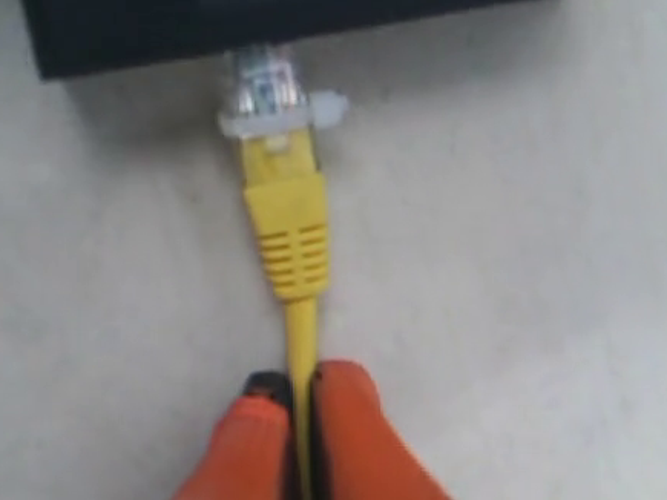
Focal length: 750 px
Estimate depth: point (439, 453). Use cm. Roughly 13.8 centimeters
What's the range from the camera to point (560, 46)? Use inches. Roughly 5.0 inches
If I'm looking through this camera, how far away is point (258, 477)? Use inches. Roughly 3.4 inches
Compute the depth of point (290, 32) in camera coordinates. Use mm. Roughly 90 millimeters
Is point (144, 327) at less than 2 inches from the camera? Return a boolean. False
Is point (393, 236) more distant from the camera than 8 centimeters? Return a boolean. True
